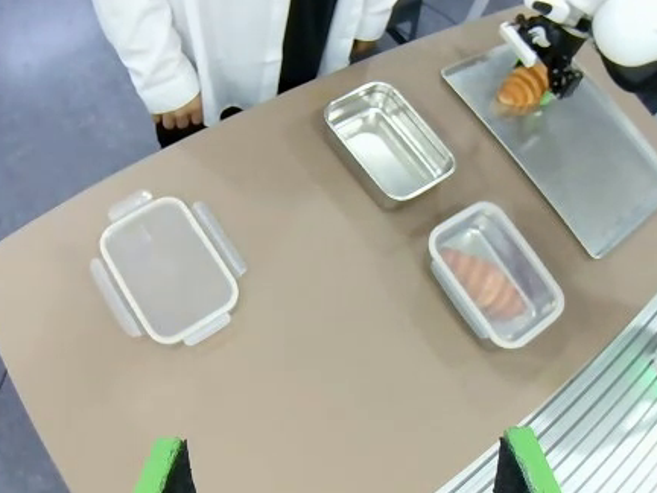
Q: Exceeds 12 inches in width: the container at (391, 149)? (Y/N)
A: N
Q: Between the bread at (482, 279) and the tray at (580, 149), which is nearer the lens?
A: It's the bread.
